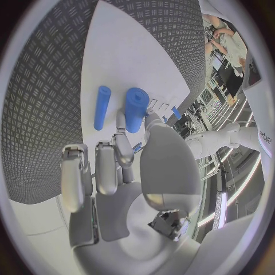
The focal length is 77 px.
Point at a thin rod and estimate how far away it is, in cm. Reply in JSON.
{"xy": [100, 106], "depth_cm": 7.8}
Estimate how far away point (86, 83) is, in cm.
6.4
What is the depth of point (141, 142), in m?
0.393
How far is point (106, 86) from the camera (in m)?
0.080
